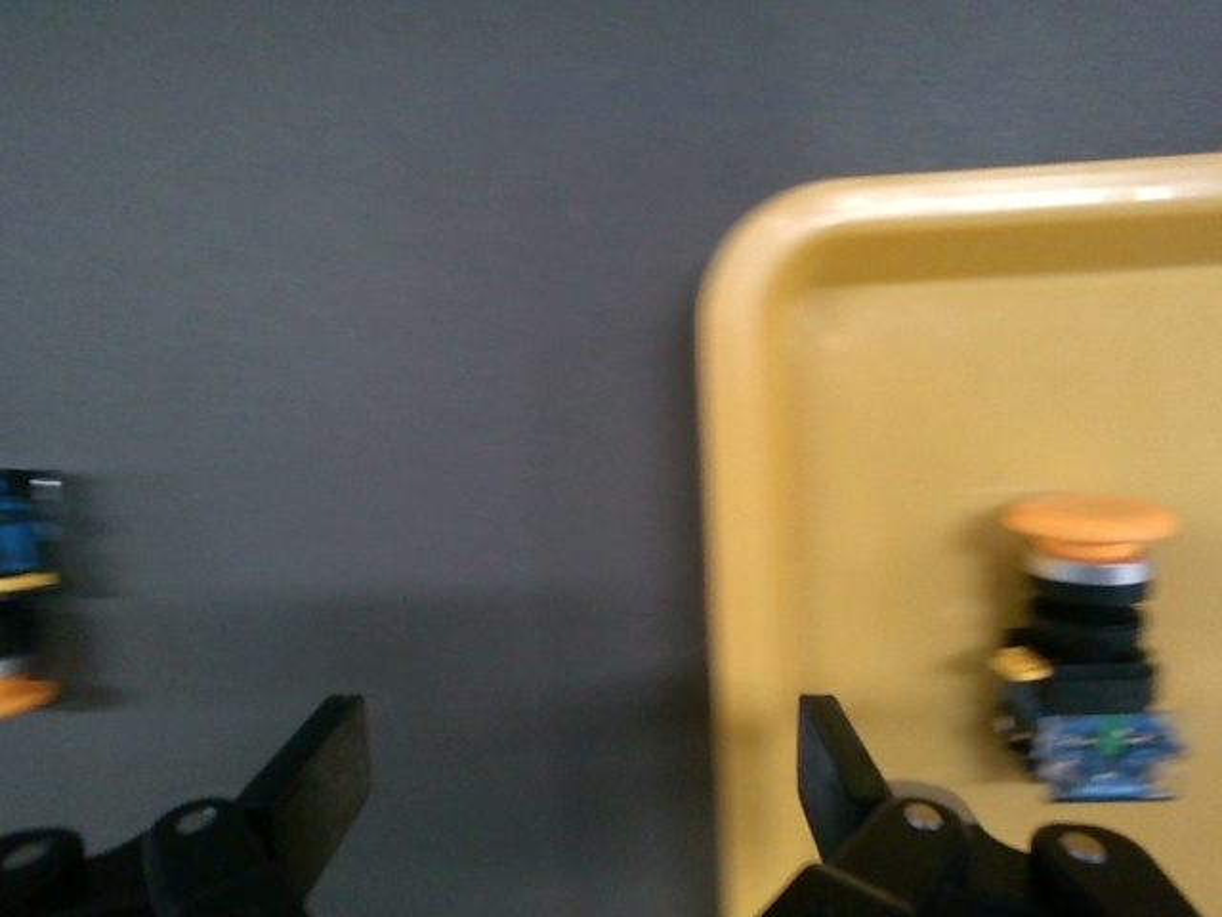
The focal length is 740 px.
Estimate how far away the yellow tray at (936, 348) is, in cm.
21.5
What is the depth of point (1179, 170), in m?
0.179
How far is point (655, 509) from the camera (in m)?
0.228
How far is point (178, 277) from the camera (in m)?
0.236
